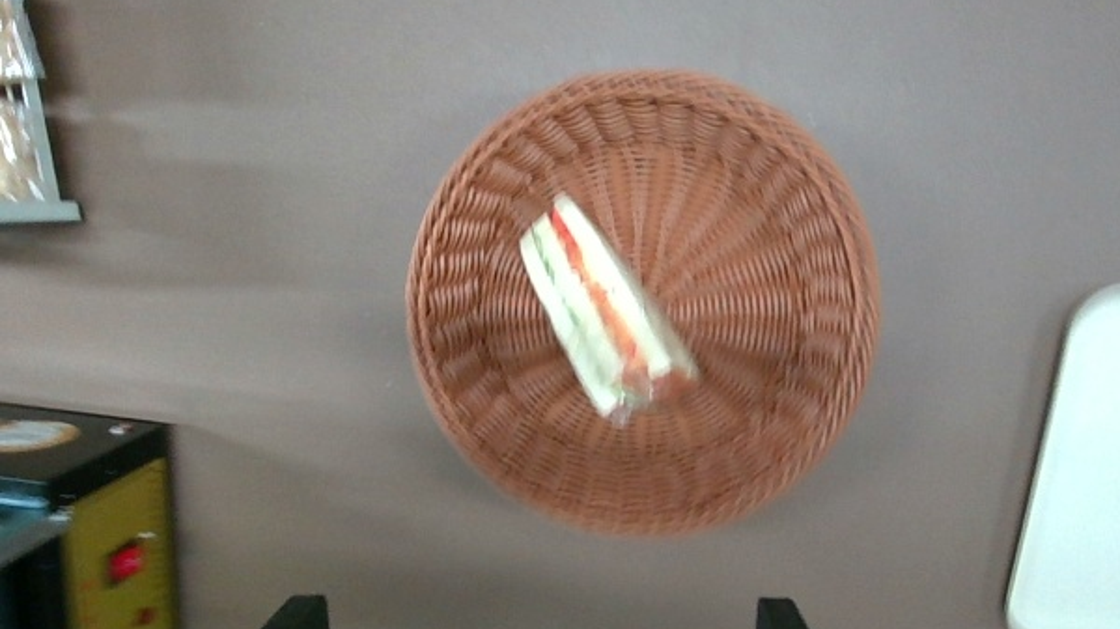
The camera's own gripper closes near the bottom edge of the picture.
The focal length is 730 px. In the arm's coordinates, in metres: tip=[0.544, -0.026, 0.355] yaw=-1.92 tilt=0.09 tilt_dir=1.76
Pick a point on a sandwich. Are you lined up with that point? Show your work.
Sandwich: pixel (607, 312)
Spot straight below the gripper: (609, 384)
Offset right in the picture ~ -0.003 m
Offset up in the picture ~ 0.034 m
Picture right, in the arm's axes = (cos(yaw), sin(yaw)) = (cos(-1.92), sin(-1.92)) = (-0.342, -0.940)
Picture up, in the arm's axes = (-sin(yaw), cos(yaw)) = (0.940, -0.342)
Move = offset right * picture right + offset up * picture up = -0.003 * (-0.342, -0.940) + 0.034 * (0.940, -0.342) = (0.033, -0.009) m
Target = tip + move = (0.544, -0.026) + (0.033, -0.009) = (0.577, -0.035) m
Distance to move = sqrt(0.033**2 + (-0.009)**2) = 0.034 m
Lined up (within 0.02 m)? 0.034 >= 0.02, so no
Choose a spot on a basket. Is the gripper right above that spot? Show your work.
Basket: pixel (747, 460)
Spot straight below the gripper: (609, 384)
Offset right in the picture ~ 0.086 m
Offset up in the picture ~ -0.074 m
Picture right, in the arm's axes = (cos(yaw), sin(yaw)) = (cos(-1.92), sin(-1.92)) = (-0.342, -0.940)
Picture up, in the arm's axes = (-sin(yaw), cos(yaw)) = (0.940, -0.342)
Move = offset right * picture right + offset up * picture up = 0.086 * (-0.342, -0.940) + (-0.074) * (0.940, -0.342) = (-0.099, -0.056) m
Target = tip + move = (0.544, -0.026) + (-0.099, -0.056) = (0.445, -0.082) m
Distance to move = sqrt((-0.099)**2 + (-0.056)**2) = 0.114 m
Lined up (within 0.02 m)? 0.114 >= 0.02, so no
